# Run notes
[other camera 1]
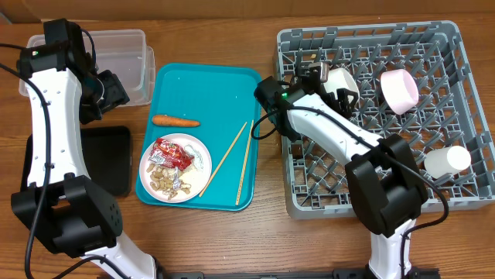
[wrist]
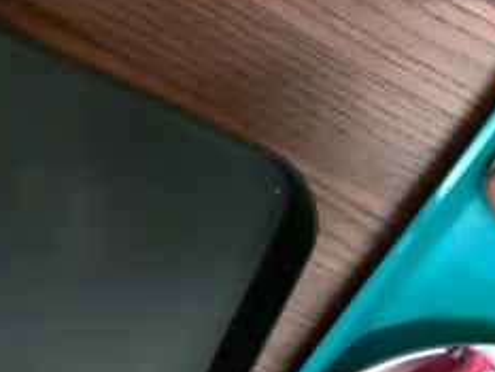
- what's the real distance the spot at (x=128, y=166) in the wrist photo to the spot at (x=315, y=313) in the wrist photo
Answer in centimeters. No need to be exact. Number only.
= 9
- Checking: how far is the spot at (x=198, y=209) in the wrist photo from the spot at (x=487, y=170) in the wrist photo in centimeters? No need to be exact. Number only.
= 11
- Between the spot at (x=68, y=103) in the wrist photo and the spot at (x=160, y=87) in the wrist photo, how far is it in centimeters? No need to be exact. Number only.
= 3
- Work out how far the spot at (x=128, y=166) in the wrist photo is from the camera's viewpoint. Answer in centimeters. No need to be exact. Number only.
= 26
